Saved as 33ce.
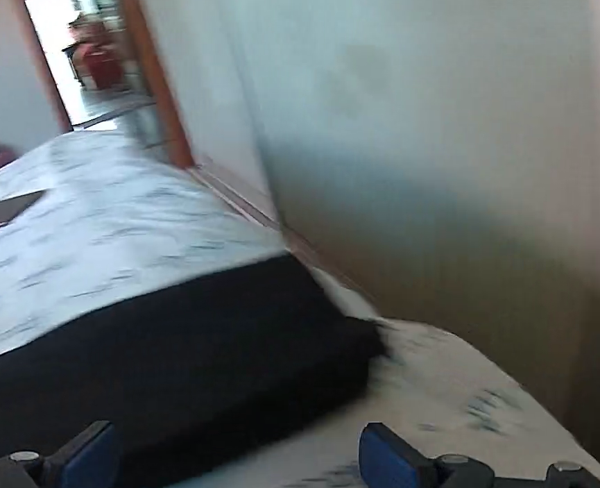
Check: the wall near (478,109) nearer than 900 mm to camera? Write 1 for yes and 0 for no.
1
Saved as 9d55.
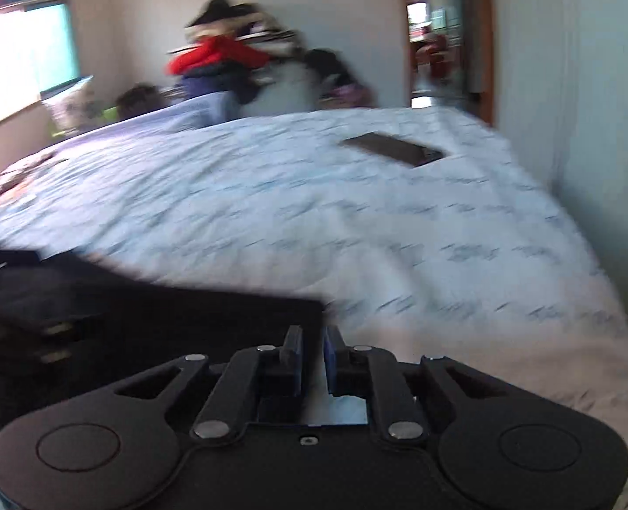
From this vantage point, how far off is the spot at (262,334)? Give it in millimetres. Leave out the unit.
183
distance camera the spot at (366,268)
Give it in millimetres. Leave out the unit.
249
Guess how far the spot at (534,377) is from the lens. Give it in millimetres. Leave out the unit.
147
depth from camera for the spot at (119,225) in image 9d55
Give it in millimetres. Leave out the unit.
389
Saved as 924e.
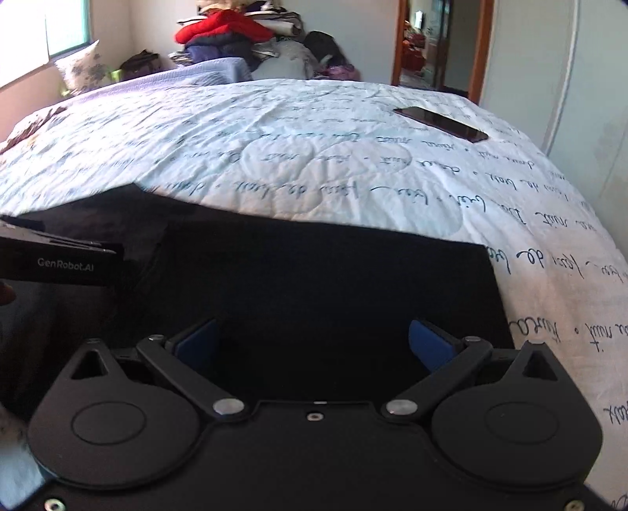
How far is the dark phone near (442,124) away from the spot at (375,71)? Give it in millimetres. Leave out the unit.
2301
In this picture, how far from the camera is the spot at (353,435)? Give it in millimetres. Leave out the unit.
49
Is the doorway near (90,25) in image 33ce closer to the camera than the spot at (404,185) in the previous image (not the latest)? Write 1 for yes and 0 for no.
0
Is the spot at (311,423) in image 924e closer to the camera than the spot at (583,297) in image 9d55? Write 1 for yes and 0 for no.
1
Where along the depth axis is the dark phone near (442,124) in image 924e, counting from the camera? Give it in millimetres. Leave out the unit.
404
